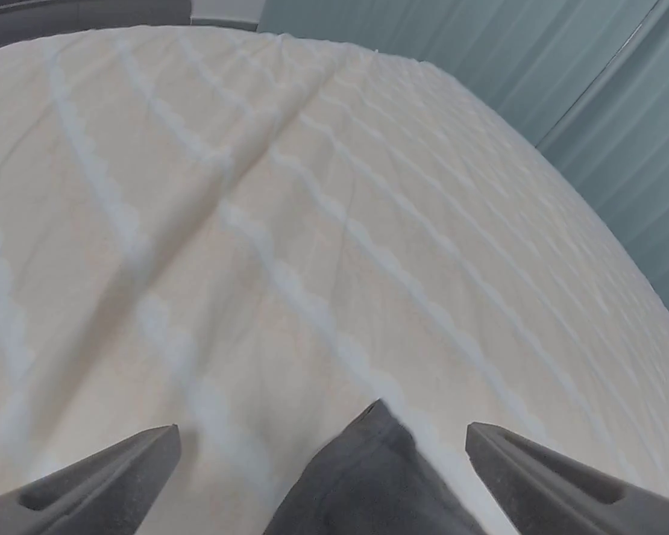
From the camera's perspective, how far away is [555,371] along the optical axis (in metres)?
0.237

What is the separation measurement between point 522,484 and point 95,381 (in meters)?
0.151

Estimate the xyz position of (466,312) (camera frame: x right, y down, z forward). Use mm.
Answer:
(100, 34, 227)

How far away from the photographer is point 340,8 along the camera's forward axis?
1323mm

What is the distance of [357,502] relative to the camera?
11.0cm

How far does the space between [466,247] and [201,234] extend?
0.229 m

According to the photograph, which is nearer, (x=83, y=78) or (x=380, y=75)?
(x=83, y=78)

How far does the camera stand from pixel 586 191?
988 mm

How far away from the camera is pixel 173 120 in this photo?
0.726 feet

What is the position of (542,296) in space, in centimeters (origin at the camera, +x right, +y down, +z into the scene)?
(22.3, 2.9, 30.0)

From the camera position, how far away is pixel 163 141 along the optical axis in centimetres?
20.3

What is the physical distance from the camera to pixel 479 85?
3.609ft

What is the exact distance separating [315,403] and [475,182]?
14.47 inches

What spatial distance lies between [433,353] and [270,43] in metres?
0.456

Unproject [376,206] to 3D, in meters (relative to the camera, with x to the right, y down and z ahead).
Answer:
(0.035, -0.050, 0.257)

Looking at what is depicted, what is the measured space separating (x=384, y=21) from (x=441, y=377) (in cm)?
162.0

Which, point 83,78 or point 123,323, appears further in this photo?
point 83,78

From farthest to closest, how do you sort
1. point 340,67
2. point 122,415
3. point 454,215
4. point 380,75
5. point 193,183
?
1. point 380,75
2. point 340,67
3. point 454,215
4. point 193,183
5. point 122,415

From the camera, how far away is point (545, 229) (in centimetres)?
42.4

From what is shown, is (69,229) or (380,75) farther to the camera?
(380,75)

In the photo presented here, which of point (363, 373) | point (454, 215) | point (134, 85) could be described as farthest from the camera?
point (454, 215)

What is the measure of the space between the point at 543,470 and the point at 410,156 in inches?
13.62

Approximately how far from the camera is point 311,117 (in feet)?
1.009
